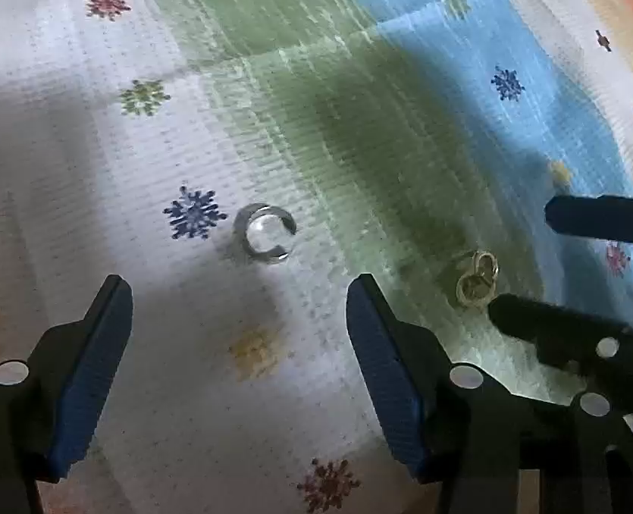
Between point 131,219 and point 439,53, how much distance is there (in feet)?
0.594

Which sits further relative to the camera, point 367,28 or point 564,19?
point 564,19

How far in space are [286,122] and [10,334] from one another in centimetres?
14.4

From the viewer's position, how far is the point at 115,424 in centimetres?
14.8

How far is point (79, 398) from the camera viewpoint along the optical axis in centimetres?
7.8

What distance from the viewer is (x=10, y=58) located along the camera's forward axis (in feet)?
0.538

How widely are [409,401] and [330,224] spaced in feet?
0.379

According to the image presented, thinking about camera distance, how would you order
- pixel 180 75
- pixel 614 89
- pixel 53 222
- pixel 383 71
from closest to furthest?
pixel 53 222 → pixel 180 75 → pixel 383 71 → pixel 614 89

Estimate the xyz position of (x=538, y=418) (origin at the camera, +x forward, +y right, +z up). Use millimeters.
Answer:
(78, 43, -32)

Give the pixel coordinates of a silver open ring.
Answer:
(265, 232)

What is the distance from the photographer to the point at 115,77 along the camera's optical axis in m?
0.179

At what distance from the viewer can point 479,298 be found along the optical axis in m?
0.201

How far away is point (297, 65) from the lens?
20.6 centimetres

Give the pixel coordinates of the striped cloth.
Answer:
(2, 95)

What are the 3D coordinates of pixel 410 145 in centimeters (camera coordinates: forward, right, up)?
(21.1, 4.5, 5.0)

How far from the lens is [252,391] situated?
0.166 m

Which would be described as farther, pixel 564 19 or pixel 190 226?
pixel 564 19

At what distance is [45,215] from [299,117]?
11.6 cm

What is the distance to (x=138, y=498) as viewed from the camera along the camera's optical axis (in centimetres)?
14.3
